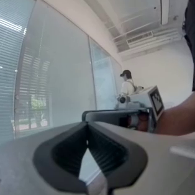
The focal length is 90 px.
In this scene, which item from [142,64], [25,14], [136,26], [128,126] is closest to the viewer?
[128,126]

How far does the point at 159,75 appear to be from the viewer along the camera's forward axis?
8.342ft

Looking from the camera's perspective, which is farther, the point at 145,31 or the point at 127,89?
the point at 145,31

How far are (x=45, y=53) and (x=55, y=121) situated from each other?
1.949 ft

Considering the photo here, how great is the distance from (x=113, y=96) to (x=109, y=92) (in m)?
0.207

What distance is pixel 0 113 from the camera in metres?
0.392

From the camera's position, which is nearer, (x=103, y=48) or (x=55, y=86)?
(x=55, y=86)

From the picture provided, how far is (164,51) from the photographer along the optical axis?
2.427 m

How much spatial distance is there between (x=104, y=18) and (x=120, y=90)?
6.180ft

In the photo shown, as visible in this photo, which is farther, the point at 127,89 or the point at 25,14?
the point at 127,89

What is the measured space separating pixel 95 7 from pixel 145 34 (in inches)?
61.99

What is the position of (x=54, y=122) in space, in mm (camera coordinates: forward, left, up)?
(722, 343, -217)

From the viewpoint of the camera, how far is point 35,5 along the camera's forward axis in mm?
497

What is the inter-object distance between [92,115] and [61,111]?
2.306ft

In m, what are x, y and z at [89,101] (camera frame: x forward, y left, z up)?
(1.169, 0.094, -0.051)

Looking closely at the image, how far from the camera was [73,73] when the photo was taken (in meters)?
0.956

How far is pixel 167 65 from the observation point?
242.0cm

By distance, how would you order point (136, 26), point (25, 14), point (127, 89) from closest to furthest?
point (25, 14) < point (127, 89) < point (136, 26)

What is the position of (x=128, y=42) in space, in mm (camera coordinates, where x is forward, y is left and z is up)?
(2315, -912, 1484)

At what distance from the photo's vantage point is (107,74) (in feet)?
5.732

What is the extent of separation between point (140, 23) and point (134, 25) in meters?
0.184

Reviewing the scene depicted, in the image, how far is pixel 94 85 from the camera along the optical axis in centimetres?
128.5

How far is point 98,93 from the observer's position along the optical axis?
4.491ft
